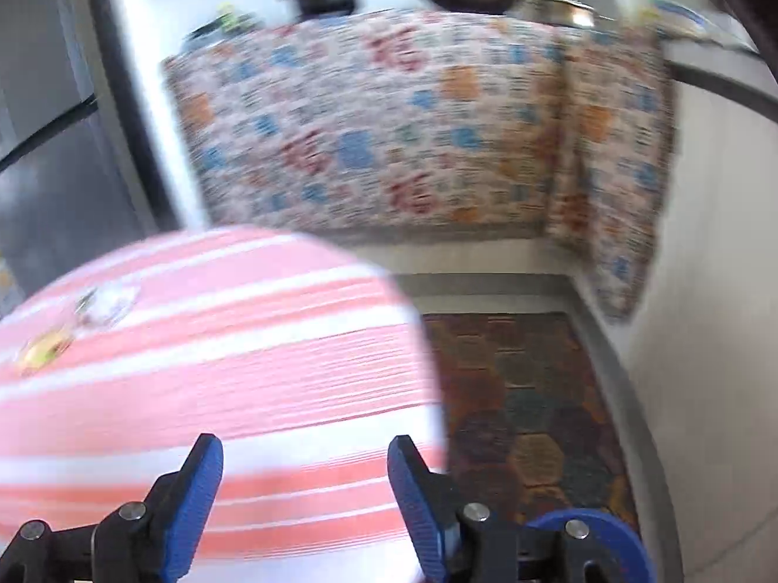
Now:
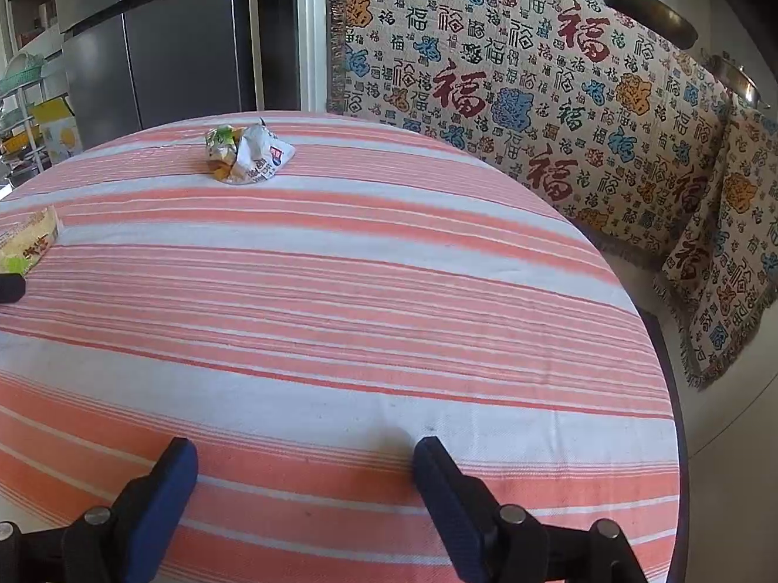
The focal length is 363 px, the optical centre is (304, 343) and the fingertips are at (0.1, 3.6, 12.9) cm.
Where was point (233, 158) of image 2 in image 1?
[89, 317]
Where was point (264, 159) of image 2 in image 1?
[116, 307]
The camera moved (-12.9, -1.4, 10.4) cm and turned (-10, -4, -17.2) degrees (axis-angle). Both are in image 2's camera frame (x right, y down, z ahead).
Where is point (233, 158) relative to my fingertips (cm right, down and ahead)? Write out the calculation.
In image 1: (89, 317)
Lens distortion: too large to triangulate
Depth: about 22.3 cm
Right of the camera: about -4.9 cm
Down from the camera: about -12.7 cm
Offset = (right, down, depth) - fingertips = (-4.9, -12.7, 22.3) - (0.1, 3.6, 12.9) = (-5.0, -16.3, 9.4) cm
If I closed now, would that point be between the fingertips? no
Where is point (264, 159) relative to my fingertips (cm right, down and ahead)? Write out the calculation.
In image 1: (116, 307)
Lens distortion: too large to triangulate
Depth: about 22.8 cm
Right of the camera: about -2.8 cm
Down from the camera: about -12.8 cm
Offset = (right, down, depth) - fingertips = (-2.8, -12.8, 22.8) - (0.1, 3.6, 12.9) = (-2.9, -16.4, 9.9) cm
If I closed now, would that point be between the fingertips? no
